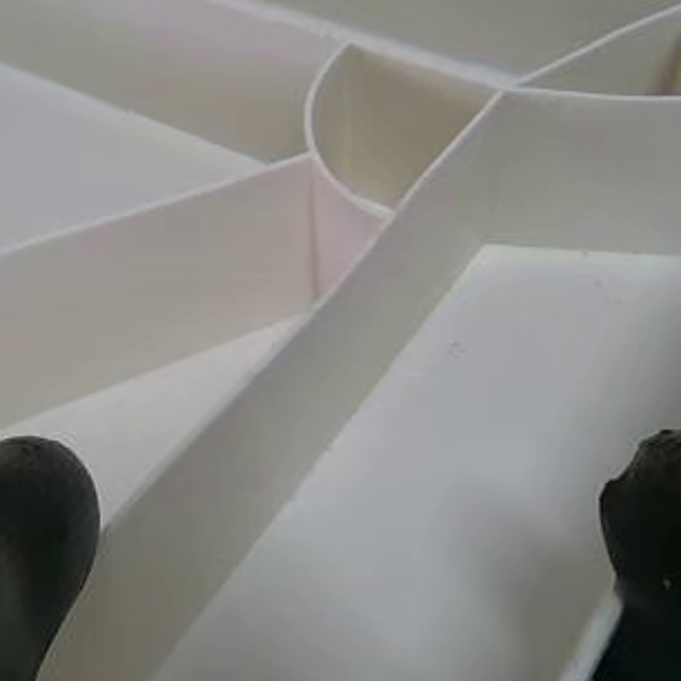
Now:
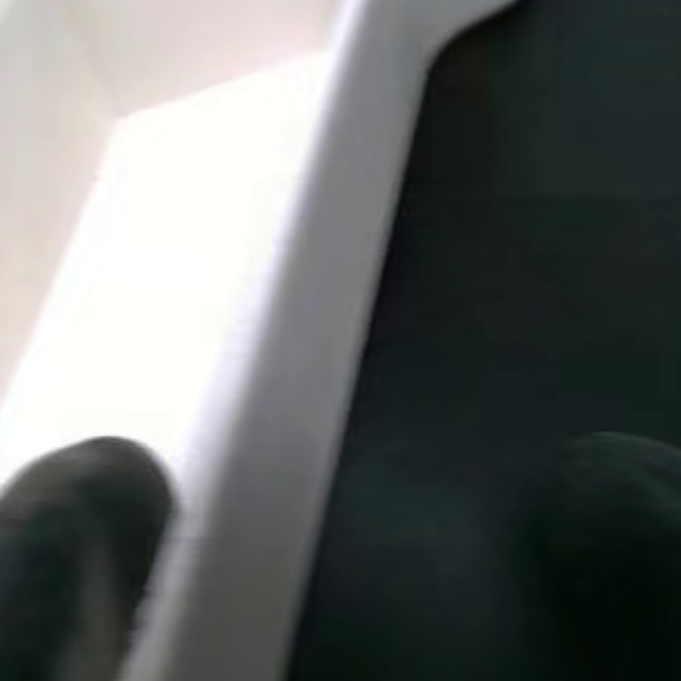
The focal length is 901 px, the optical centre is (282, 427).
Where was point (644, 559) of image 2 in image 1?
on the gripper
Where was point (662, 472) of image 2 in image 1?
on the gripper
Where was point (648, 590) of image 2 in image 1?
on the gripper
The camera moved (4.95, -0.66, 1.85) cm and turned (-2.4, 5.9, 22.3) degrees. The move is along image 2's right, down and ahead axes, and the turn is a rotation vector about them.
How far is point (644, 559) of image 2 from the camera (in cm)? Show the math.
Match in image 1: it moves with the camera, so can't triangulate
Depth ~ 8.1 cm
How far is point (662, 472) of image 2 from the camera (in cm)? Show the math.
Match in image 1: it moves with the camera, so can't triangulate
Depth ~ 8.7 cm
